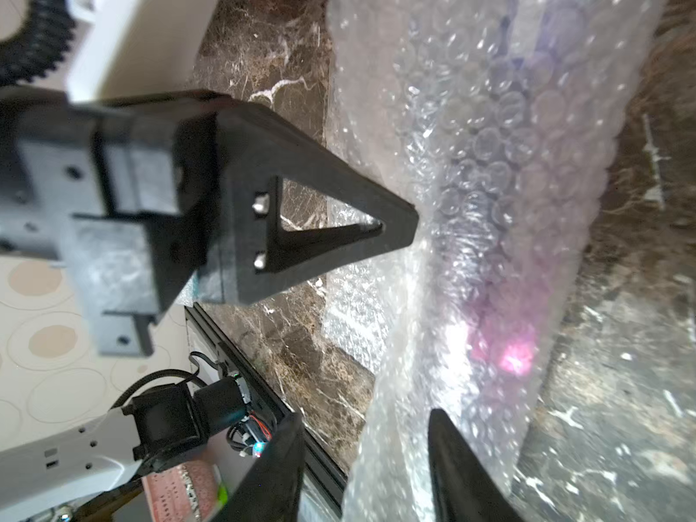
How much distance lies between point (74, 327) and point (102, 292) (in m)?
0.647

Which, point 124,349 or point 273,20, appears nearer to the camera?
point 124,349

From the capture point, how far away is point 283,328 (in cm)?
34.8

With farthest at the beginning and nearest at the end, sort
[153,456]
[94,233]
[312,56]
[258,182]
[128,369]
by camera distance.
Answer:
[128,369], [153,456], [312,56], [258,182], [94,233]

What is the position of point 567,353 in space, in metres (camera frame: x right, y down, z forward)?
(0.107, 0.042, 0.135)

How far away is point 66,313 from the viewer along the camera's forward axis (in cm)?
54.5

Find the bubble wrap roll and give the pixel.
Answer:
(491, 189)

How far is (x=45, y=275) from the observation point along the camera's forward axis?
1.686 feet

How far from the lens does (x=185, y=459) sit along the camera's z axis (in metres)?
0.381

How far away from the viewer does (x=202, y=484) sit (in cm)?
65.8

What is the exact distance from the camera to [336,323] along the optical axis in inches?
10.51

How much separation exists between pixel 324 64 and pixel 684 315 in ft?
0.820

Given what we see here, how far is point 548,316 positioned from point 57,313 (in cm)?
72.3

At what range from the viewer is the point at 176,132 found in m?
0.069

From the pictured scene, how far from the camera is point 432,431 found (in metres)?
0.087

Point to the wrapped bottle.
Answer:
(509, 353)

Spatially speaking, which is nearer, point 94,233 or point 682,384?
point 94,233

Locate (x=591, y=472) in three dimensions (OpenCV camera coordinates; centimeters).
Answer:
(12.0, 9.6, 13.6)
